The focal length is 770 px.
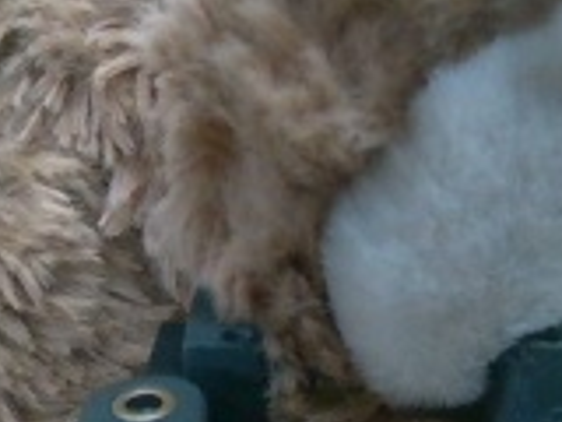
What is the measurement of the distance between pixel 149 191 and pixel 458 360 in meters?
0.038

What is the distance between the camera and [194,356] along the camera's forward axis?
0.076m

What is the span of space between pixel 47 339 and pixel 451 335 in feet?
0.147

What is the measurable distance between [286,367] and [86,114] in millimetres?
36

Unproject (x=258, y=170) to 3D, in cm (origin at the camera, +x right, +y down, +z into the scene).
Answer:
(-0.2, -0.4, 7.8)

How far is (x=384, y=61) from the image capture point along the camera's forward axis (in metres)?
0.068

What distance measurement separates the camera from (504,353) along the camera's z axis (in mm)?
75

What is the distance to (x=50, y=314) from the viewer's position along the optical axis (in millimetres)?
86

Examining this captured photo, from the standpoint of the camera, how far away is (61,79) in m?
0.088

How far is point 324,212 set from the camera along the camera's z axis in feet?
0.250

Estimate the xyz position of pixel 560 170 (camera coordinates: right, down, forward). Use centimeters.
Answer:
(2.4, -0.3, 6.4)

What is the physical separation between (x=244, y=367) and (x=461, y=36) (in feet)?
0.122

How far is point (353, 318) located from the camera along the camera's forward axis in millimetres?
77

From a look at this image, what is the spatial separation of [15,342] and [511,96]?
0.059 m

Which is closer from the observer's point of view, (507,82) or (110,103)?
(507,82)

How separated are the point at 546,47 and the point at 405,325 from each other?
2.9cm

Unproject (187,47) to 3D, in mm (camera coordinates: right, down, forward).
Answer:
(-9, -16, 78)

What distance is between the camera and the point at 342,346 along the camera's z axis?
8.0 cm

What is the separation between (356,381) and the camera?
8.2 centimetres

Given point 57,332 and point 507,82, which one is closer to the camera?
point 507,82
